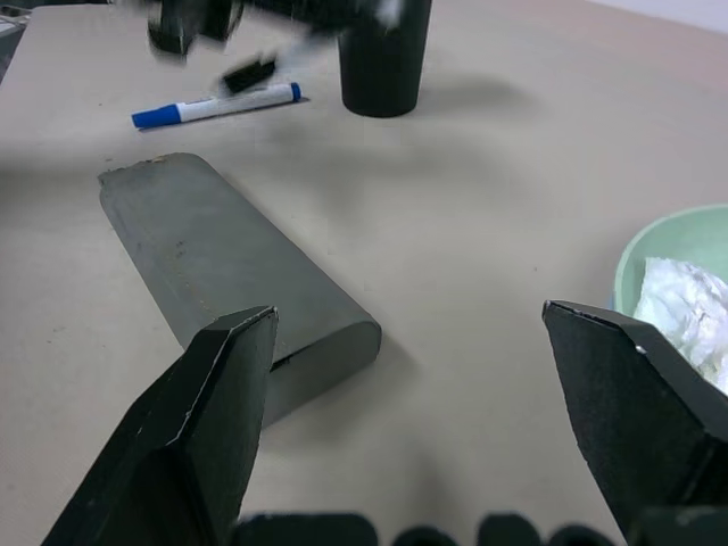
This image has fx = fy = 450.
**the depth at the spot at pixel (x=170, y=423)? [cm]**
The spot at pixel (x=170, y=423) sits about 6.0 centimetres away.

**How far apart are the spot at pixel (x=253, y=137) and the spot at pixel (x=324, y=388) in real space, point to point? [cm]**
My estimate is 22.4 centimetres.

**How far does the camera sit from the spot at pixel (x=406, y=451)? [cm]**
The spot at pixel (x=406, y=451) sits about 14.8 centimetres away.

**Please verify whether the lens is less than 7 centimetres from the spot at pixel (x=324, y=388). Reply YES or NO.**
NO.

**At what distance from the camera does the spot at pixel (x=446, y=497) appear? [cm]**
Its depth is about 13.7 centimetres.

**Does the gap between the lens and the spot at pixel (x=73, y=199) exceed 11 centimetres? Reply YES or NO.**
YES.

